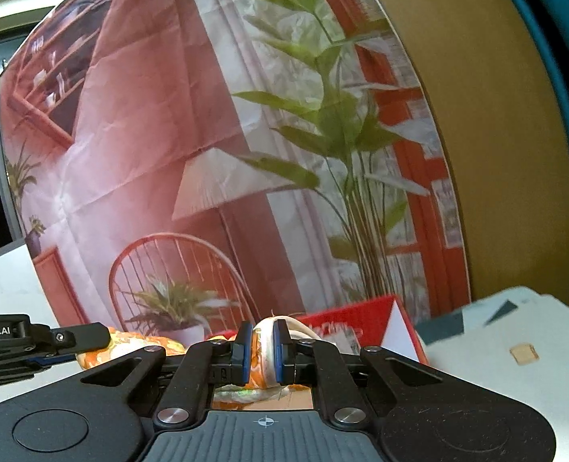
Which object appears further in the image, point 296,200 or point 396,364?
point 296,200

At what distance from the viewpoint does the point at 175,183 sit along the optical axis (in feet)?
2.097

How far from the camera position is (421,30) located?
0.481 meters

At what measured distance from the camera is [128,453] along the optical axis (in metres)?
0.036

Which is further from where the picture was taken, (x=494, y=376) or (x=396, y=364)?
(x=494, y=376)

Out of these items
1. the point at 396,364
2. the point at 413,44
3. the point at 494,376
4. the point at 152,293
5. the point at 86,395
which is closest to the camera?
the point at 86,395

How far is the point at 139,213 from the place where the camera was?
0.668m

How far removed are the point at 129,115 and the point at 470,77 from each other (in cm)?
75.4

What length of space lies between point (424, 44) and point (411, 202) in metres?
0.344

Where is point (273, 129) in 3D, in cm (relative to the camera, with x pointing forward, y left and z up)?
(59.1, 2.1, 20.6)

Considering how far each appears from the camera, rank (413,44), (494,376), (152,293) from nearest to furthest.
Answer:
1. (494,376)
2. (413,44)
3. (152,293)

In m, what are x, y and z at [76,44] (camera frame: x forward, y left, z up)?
(0.599, 0.585, 0.571)

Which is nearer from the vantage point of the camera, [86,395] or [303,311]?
[86,395]

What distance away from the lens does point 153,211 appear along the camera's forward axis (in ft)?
2.168

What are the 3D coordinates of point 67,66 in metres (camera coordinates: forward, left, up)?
(0.618, 0.617, 0.506)

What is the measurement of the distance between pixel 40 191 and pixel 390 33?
1039mm

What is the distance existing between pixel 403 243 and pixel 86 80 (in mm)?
895

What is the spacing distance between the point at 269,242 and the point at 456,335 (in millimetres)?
414

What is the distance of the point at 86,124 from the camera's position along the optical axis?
646mm

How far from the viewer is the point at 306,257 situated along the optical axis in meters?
0.640

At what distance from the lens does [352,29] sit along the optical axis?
1.724 ft

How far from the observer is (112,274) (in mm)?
717

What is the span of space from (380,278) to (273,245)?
23.8 cm
